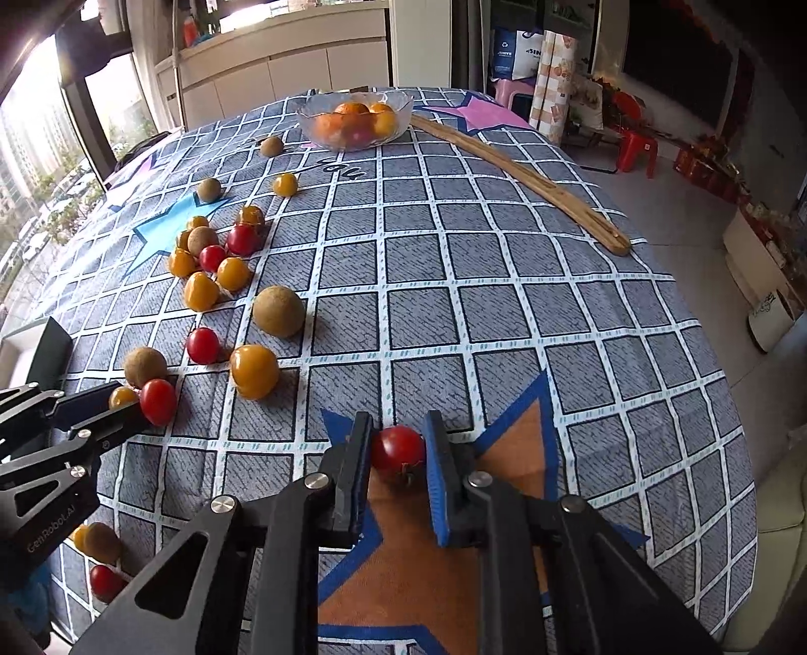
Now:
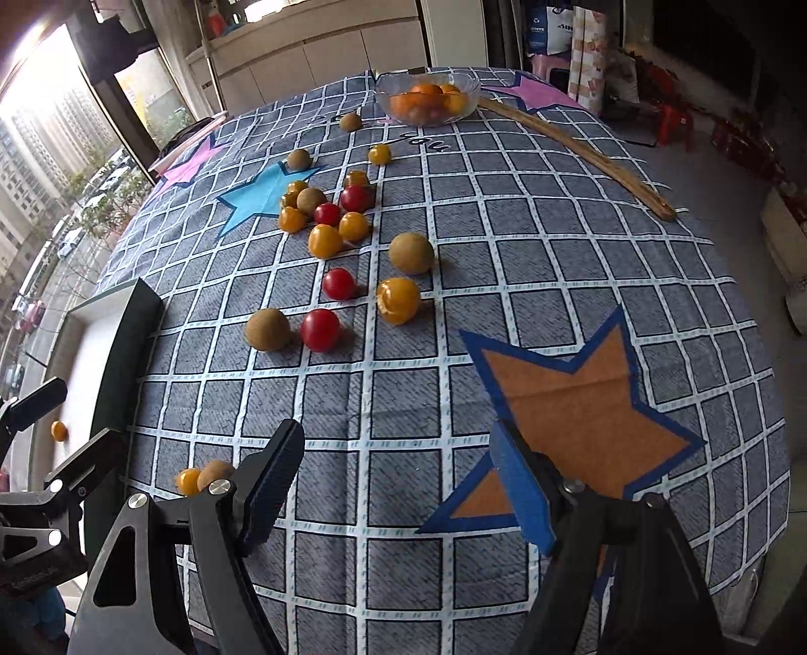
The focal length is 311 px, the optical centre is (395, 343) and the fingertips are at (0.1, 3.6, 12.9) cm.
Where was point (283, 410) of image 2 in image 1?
[150, 482]
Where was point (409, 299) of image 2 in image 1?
[258, 373]
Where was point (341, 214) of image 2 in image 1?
[222, 259]
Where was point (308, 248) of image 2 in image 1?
[185, 298]
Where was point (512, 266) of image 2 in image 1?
[402, 324]
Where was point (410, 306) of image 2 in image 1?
[260, 381]
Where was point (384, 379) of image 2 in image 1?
[236, 463]
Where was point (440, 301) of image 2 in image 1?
[305, 371]
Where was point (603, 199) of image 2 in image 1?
[540, 231]
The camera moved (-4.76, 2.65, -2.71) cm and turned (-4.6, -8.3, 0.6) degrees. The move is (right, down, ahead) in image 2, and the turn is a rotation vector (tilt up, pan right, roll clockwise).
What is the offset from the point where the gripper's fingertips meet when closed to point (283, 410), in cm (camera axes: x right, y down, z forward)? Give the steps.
In image 1: (150, 482)
Lens distortion: too large to triangulate
Depth by eye ≈ 16.3 cm
Right of the camera ≈ -6.3 cm
Down from the camera ≈ 3.7 cm
From the fingertips = (right, down, depth) − fingertips = (-6.3, 3.7, 16.3) − (0.1, 3.6, 12.9) = (-6.4, 0.1, 3.4) cm
Between the fingers? no
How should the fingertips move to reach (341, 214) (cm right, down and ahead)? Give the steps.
In image 1: (222, 259)
Lens distortion: too large to triangulate
Depth by eye ≈ 22.2 cm
Right of the camera ≈ -4.2 cm
Down from the camera ≈ -9.9 cm
From the fingertips = (right, down, depth) − fingertips = (-4.2, -9.9, 22.2) − (0.1, 3.6, 12.9) = (-4.3, -13.5, 9.3) cm
Between the fingers? no
